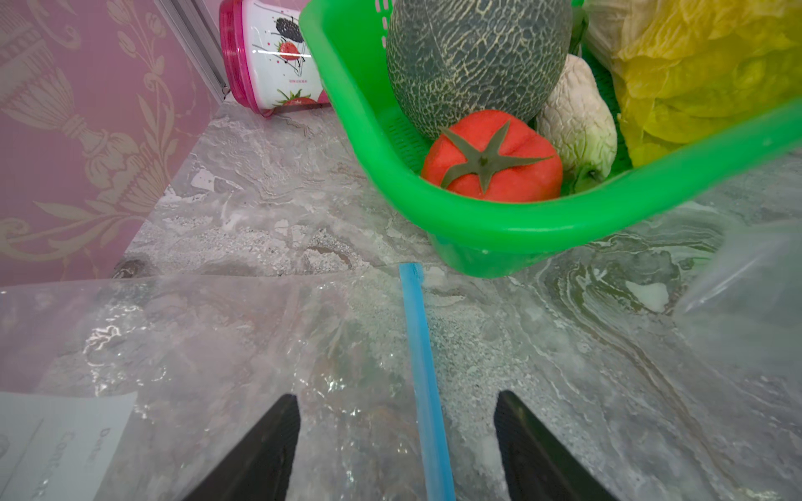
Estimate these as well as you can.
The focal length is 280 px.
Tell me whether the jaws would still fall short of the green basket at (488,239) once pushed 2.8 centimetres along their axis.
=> No
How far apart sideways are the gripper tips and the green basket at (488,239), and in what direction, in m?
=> 0.028 metres to the right
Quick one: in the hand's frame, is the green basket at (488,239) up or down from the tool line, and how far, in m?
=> 0.051 metres up
